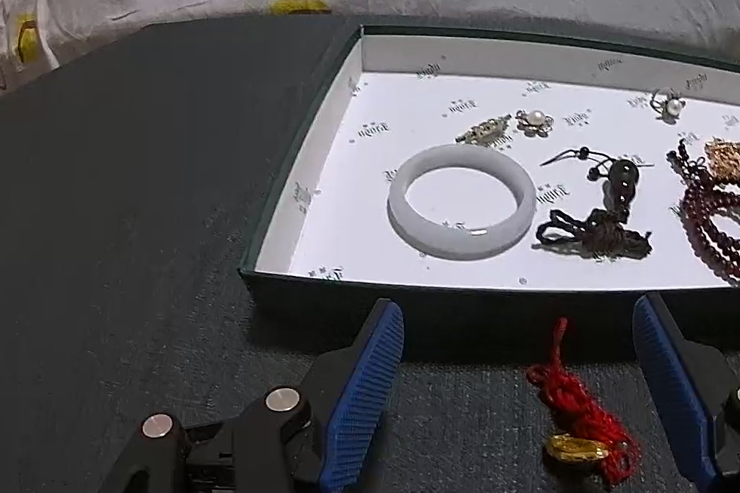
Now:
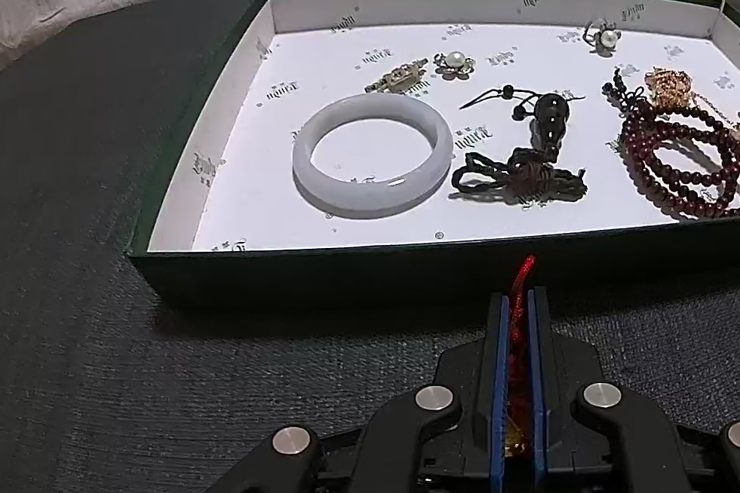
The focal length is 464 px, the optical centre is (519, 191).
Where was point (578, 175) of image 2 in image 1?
[645, 236]
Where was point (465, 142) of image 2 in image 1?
[545, 197]
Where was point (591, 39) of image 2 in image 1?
[657, 106]
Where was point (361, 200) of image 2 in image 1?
[453, 243]
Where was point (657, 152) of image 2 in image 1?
[713, 219]
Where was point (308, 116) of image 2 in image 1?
[402, 159]
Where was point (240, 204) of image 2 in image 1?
[333, 233]
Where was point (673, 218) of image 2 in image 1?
[725, 281]
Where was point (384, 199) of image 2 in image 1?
[474, 244]
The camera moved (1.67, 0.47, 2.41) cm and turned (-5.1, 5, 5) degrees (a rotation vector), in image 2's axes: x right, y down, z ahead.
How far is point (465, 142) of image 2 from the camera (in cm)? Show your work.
Match in image 1: (545, 197)
Lens distortion: small
Without the rotation = (545, 197) rotated by (5.1, -5, -5) degrees = (503, 155)
Parallax in x = 503 - 465 = 38 px
Pixels from centre = 503 - 519 = -16 px
Depth = (focal length * move right - pixels from centre * move ahead) / parallax = (464 * 1.67 - (-16) * 2.41) / 38 = (774.88 - (-38.56)) / 38 = 813.44 / 38 = 21.4 cm
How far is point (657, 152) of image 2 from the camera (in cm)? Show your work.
Match in image 1: (713, 219)
Lens distortion: too large to triangulate
Depth ~ 21.8 cm
